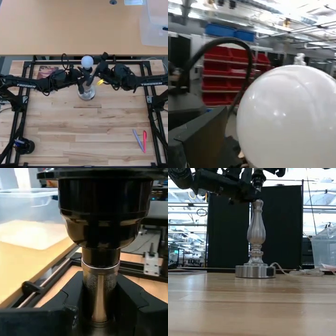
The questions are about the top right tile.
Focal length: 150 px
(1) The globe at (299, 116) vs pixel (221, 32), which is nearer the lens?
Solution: The globe at (299, 116) is in front.
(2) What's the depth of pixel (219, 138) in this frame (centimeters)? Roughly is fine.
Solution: The depth is 9 cm.
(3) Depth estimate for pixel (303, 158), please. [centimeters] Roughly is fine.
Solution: Depth: 7 cm.
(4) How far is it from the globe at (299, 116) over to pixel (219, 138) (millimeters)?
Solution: It comes to 51 mm.
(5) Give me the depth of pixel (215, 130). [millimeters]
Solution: The depth is 86 mm.
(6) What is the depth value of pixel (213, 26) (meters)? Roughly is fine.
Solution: 3.12 m, roughly.
